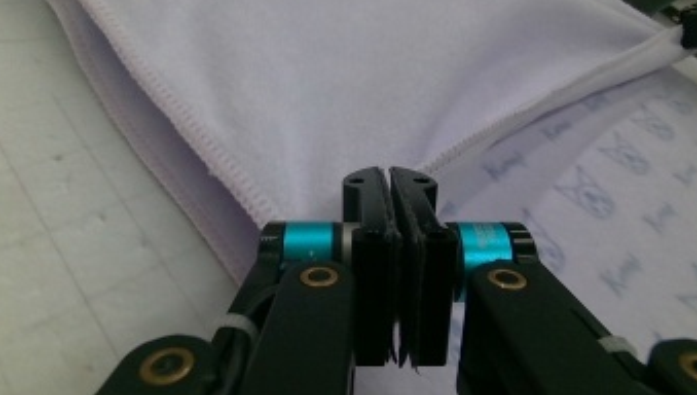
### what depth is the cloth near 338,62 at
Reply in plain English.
Along the camera's viewing axis, the cloth near 338,62 is 18.8 cm out.

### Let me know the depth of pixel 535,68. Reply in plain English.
From where the picture was taken, pixel 535,68 is about 24.6 cm away.

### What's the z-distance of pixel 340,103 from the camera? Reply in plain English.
From the viewpoint of this photo, pixel 340,103 is 17.5 cm away.

